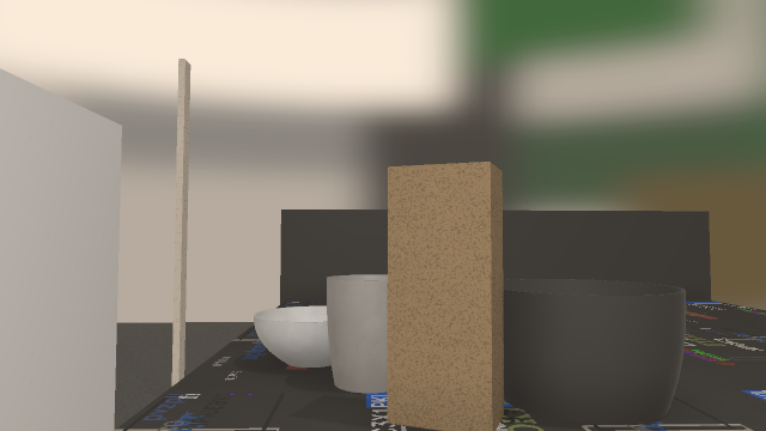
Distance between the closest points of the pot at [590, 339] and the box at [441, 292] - 0.6 centimeters
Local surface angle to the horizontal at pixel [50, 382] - 90°
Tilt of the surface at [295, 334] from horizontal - 76°
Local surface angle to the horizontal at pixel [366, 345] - 85°
